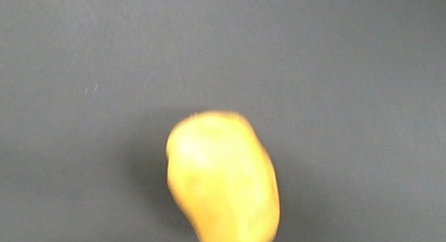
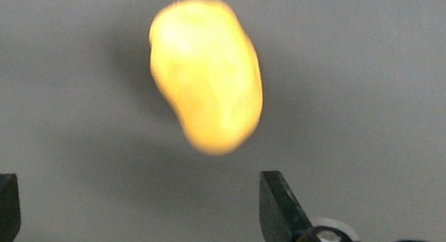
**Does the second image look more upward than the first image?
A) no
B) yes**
A

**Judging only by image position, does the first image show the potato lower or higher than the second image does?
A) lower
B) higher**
A

